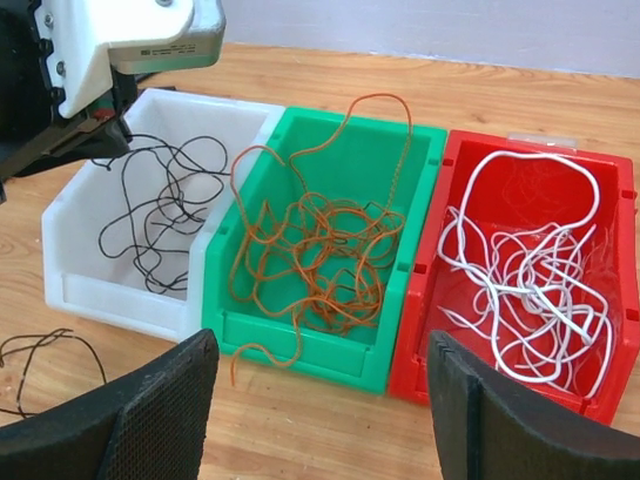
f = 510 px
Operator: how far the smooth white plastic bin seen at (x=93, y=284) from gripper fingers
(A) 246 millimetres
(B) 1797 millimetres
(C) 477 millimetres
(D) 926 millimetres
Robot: (A) 246 millimetres
